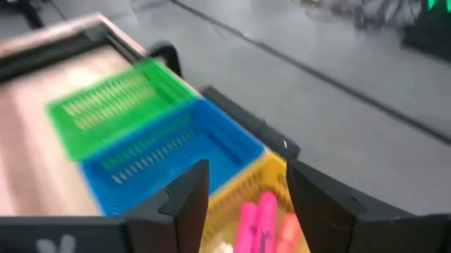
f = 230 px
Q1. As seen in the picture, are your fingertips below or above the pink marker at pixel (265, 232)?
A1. above

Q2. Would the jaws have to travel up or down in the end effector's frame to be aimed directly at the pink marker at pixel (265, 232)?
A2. down

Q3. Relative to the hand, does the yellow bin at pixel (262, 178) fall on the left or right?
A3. right

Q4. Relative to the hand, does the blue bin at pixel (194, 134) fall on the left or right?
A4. left

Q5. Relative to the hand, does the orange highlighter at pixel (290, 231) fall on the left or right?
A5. right

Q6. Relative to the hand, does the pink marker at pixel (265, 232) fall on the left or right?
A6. right

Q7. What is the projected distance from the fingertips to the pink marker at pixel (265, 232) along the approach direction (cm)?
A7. roughly 6.6 cm

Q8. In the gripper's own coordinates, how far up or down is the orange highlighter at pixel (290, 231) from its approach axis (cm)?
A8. 11.1 cm down

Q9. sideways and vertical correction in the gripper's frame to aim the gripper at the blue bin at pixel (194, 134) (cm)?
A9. 5.3 cm left, then 6.1 cm down

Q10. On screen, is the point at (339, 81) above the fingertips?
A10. yes

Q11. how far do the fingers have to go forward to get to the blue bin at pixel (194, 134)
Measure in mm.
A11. roughly 188 mm

